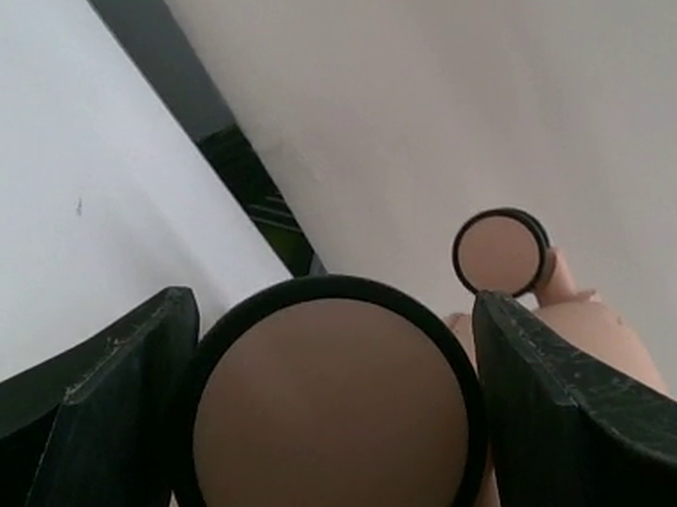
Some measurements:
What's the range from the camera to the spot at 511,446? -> 11.7 centimetres
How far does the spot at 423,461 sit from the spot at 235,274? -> 36.7 centimetres
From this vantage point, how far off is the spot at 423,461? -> 12.1 centimetres
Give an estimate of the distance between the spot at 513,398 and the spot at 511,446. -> 1.0 centimetres
